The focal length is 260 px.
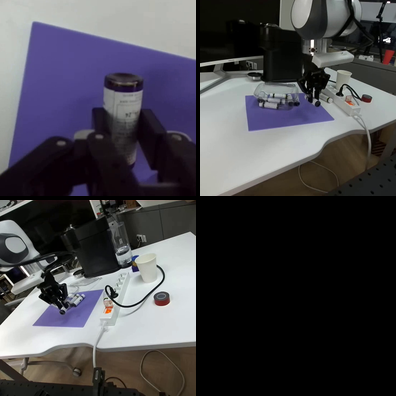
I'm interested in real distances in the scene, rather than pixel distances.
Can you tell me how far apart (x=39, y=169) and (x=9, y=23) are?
162mm

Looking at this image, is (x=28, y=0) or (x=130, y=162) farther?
(x=28, y=0)

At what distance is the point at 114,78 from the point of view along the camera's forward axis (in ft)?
0.543

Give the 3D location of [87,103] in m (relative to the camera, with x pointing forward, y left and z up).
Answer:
(0.240, 0.010, -0.005)

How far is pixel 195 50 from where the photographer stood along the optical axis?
0.226 metres

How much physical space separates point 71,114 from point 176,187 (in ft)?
0.507

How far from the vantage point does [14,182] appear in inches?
3.61

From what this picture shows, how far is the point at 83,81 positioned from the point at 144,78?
2.08 inches

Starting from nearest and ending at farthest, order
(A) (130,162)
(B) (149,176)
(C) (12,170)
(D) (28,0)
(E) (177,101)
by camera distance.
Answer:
(C) (12,170) < (A) (130,162) < (D) (28,0) < (E) (177,101) < (B) (149,176)

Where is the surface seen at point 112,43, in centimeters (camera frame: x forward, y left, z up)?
(22.4, -1.2, 4.7)

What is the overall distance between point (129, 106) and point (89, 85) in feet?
0.263

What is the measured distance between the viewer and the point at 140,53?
0.743 feet

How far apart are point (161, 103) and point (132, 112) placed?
0.272 ft

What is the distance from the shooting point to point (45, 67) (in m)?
0.232

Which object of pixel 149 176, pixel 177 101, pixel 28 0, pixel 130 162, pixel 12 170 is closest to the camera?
pixel 12 170

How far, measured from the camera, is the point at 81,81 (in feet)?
0.769

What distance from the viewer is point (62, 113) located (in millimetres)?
243

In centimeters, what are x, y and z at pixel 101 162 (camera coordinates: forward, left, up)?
(10.0, -0.1, -2.4)

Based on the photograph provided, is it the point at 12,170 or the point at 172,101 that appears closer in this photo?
the point at 12,170

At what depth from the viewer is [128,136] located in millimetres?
167

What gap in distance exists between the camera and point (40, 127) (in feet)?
0.814

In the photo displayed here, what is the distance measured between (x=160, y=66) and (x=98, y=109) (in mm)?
91

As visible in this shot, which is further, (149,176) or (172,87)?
(149,176)
